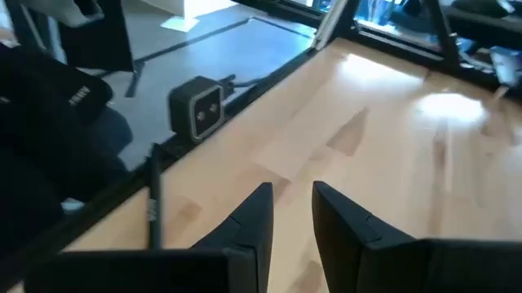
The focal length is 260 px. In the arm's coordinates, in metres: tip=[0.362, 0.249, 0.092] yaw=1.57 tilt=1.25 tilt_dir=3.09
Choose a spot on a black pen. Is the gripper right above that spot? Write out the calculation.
Black pen: pixel (152, 163)
Going straight down, the gripper lands at: (263, 288)
Error right in the image ≈ -0.095 m
Error up in the image ≈ 0.087 m
Image right, in the arm's axes = (cos(yaw), sin(yaw)) = (cos(1.57), sin(1.57)) = (0.001, 1.000)
Image up, in the arm's axes = (-sin(yaw), cos(yaw)) = (-1.000, 0.001)
Move = error right · image right + error up · image up = -0.095 · (0.001, 1.000) + 0.087 · (-1.000, 0.001) = (-0.087, -0.095) m
New position = tip + move = (0.362, 0.249) + (-0.087, -0.095) = (0.275, 0.154) m
Length of the move = √((-0.087)² + (-0.095)²) = 0.129 m
Lined up (within 0.02 m)? 0.129 ≥ 0.02, so no
